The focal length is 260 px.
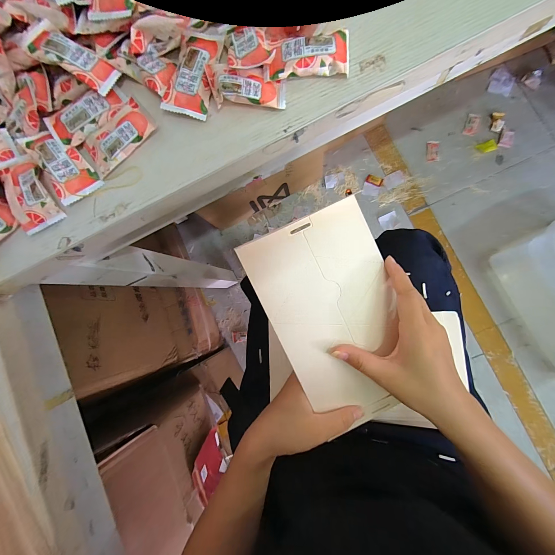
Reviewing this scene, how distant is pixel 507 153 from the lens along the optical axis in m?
0.89

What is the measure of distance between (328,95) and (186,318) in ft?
2.07

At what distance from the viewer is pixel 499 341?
0.83 metres

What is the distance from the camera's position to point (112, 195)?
0.787 feet

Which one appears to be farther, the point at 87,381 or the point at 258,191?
the point at 258,191

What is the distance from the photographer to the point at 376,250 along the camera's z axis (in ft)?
0.83

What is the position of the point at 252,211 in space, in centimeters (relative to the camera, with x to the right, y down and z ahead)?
(-9.0, -24.2, 93.9)

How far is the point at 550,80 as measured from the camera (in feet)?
2.83

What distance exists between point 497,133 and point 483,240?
0.37 meters

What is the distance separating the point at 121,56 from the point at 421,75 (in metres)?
0.27

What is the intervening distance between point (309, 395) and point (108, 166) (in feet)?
0.93

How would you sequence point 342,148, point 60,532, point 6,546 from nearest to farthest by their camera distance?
point 6,546
point 60,532
point 342,148

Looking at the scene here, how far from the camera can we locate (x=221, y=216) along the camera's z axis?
859 millimetres

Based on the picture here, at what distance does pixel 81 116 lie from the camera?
0.23 m

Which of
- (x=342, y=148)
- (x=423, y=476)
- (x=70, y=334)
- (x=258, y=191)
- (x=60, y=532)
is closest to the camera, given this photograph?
(x=60, y=532)

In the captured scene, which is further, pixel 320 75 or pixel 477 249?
pixel 477 249

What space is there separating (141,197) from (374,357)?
0.26m

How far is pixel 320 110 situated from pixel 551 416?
1.16 metres

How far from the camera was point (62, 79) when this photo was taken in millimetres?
238

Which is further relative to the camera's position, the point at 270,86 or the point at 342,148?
the point at 342,148

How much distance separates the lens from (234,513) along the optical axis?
248mm

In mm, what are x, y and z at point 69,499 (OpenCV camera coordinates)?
(-200, 213, 247)

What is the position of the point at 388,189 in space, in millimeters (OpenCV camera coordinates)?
(395, -313, 916)
